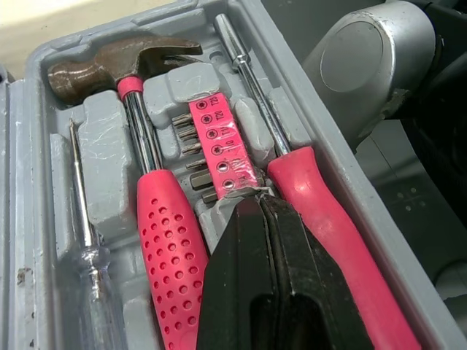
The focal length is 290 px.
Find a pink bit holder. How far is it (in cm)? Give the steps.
Position in the image: (219, 143)
Edge pixels: (203, 150), (241, 137)
Size in the image = sqrt((241 - 203)**2 + (150 - 137)**2) = 40 px
Actual size ~ 1.4 cm
Distance from the camera = focal length * actual size / size in the image = 290 * 1.4 / 40 = 10.2 cm
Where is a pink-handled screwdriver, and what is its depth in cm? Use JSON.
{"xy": [322, 211], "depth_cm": 8.9}
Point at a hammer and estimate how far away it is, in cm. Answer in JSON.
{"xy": [139, 146], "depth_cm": 11.0}
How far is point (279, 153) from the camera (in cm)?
10.5
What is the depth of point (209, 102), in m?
0.111
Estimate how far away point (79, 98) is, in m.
0.127
